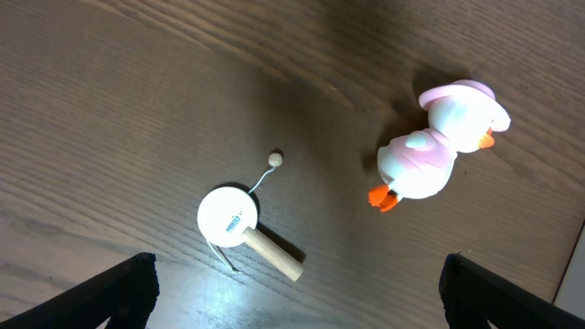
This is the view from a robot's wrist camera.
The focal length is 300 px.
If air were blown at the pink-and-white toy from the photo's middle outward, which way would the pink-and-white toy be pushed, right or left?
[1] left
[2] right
2
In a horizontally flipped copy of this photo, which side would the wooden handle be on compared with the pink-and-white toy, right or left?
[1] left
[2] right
2
